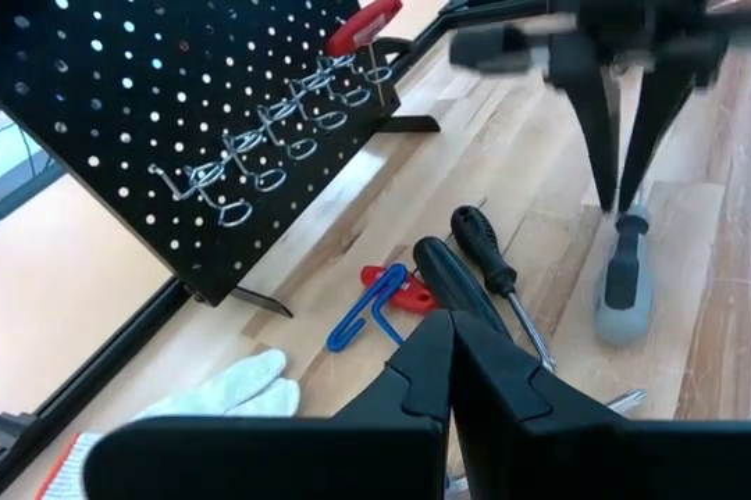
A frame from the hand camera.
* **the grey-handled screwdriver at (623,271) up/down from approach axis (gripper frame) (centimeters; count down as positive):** 4
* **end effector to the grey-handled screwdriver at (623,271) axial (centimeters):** 15
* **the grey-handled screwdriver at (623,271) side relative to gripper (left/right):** right
